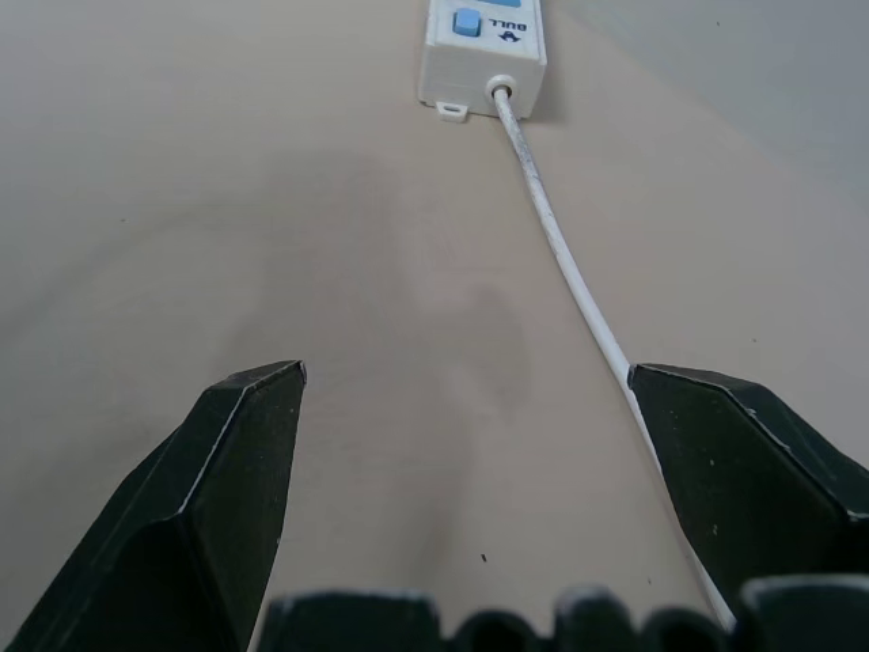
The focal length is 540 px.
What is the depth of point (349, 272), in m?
0.206
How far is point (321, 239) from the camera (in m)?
0.212
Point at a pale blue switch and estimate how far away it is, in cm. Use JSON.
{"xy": [466, 21], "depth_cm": 24.3}
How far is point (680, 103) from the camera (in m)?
0.308
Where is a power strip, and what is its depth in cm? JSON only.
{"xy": [484, 46], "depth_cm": 24.1}
